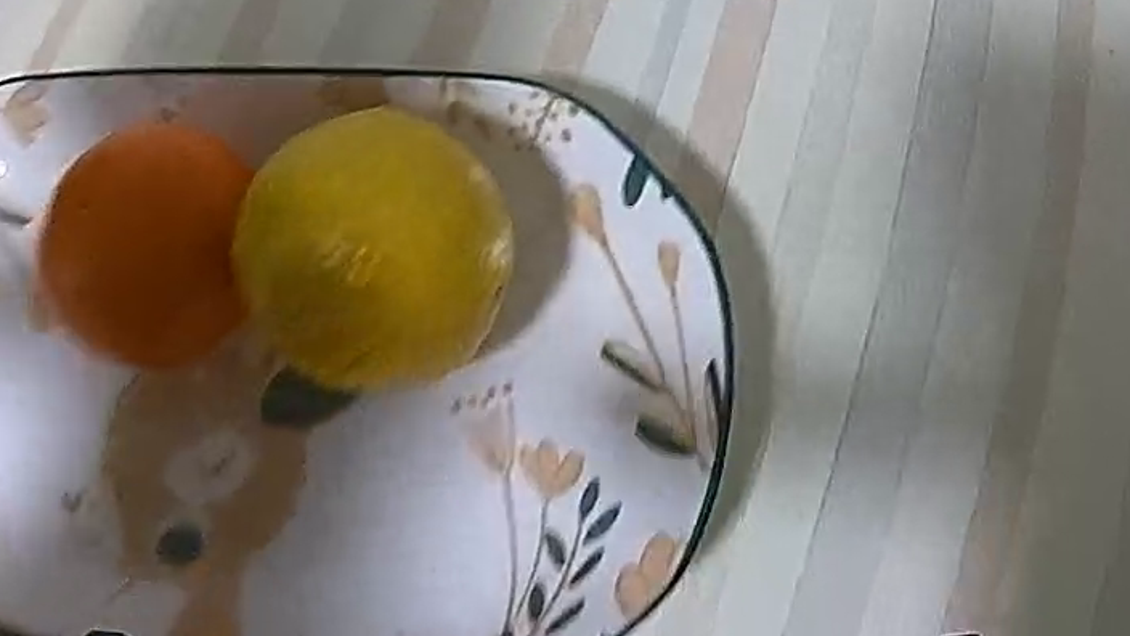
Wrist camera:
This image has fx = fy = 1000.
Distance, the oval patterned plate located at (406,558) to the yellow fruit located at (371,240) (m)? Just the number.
0.083
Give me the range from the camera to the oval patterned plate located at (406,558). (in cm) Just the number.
23.9
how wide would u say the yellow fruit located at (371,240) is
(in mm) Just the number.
58
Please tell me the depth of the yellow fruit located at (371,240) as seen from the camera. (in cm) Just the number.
19.8
